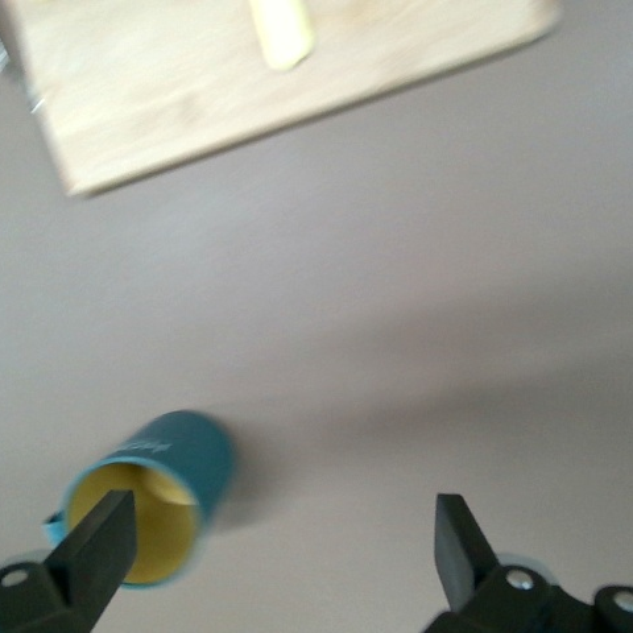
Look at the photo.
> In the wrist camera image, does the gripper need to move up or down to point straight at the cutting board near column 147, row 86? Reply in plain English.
In the picture, up.
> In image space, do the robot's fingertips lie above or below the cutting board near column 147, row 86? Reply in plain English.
In the photo, the robot's fingertips are below the cutting board near column 147, row 86.
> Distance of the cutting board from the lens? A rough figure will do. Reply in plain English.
It's roughly 0.34 m from the lens.
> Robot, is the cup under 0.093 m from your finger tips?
Nope.
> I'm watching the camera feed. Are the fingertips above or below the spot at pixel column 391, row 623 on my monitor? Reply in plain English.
In the 2D image, the fingertips are above the spot at pixel column 391, row 623.
